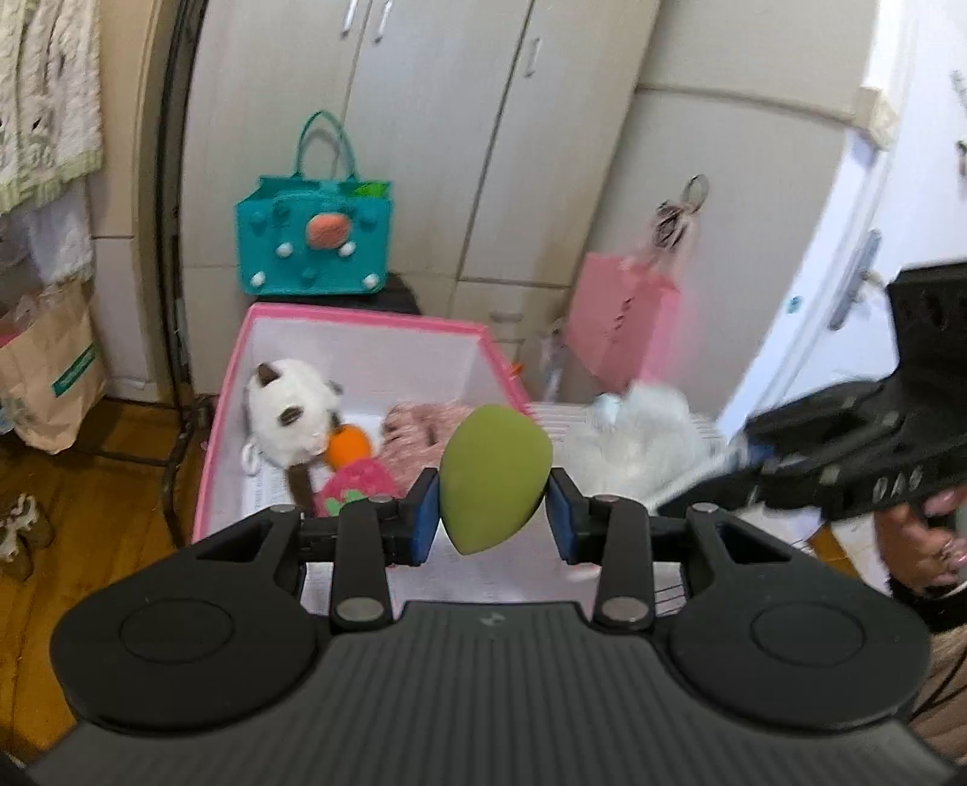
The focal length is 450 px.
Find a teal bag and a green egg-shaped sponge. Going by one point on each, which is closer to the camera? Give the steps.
Teal bag: pixel (307, 236), depth ≈ 74.2 cm
Green egg-shaped sponge: pixel (495, 465), depth ≈ 13.9 cm
Comparison: 13.9 < 74.2
Closer: green egg-shaped sponge
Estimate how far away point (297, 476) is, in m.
0.317
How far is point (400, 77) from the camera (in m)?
0.810
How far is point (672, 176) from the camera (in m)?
0.932
